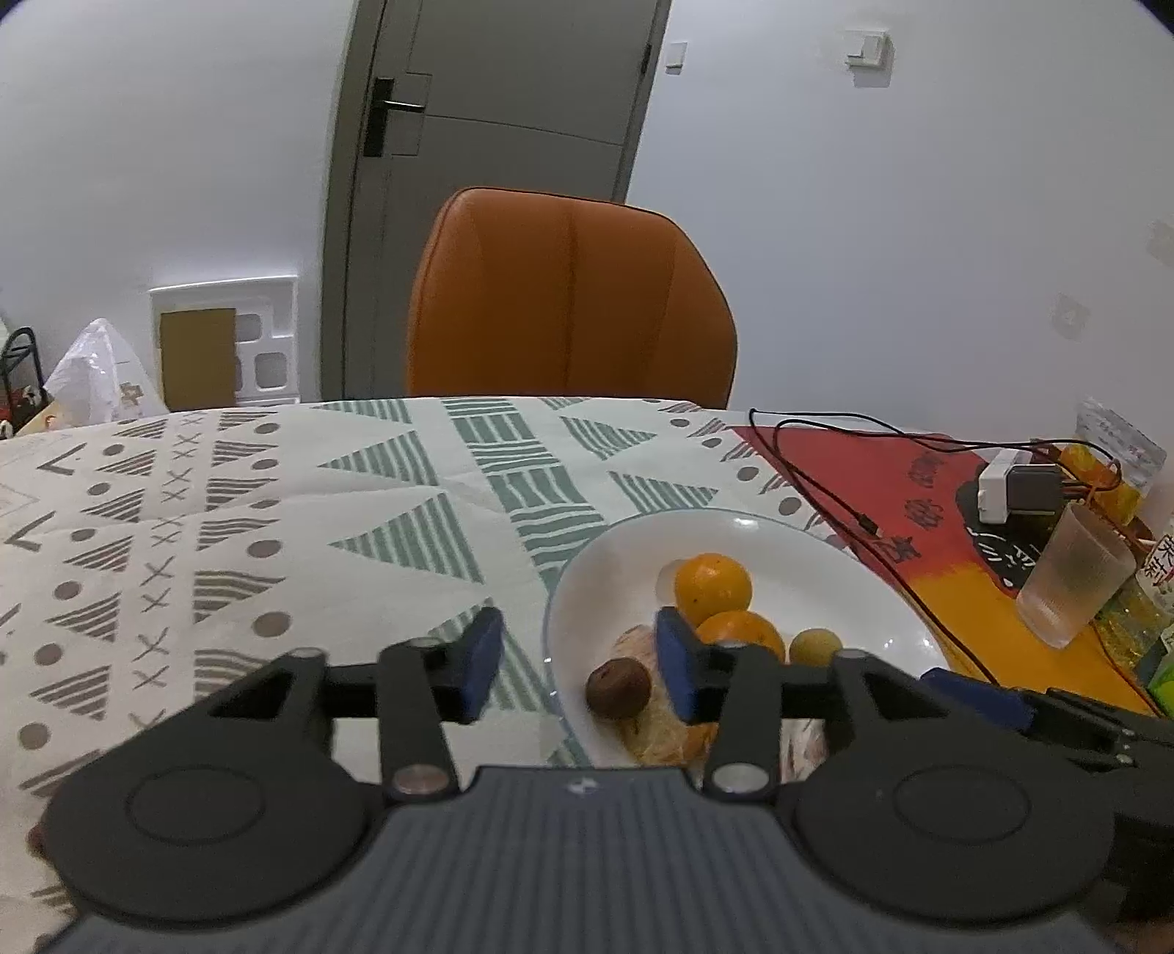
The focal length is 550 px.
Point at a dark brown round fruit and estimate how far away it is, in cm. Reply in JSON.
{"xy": [621, 684], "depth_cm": 19.4}
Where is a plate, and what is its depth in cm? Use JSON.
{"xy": [617, 581], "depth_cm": 25.1}
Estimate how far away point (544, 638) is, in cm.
19.9
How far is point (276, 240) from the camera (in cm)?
119.7
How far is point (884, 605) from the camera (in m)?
0.258
